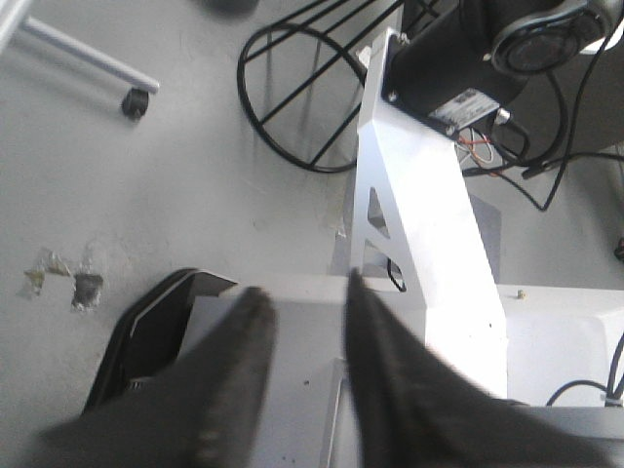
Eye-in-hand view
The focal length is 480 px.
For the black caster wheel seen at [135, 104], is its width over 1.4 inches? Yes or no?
yes
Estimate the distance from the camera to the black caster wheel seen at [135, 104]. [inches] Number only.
42.4
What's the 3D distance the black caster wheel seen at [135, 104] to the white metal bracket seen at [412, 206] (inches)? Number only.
32.3
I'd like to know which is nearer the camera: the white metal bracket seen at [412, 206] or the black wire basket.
white metal bracket
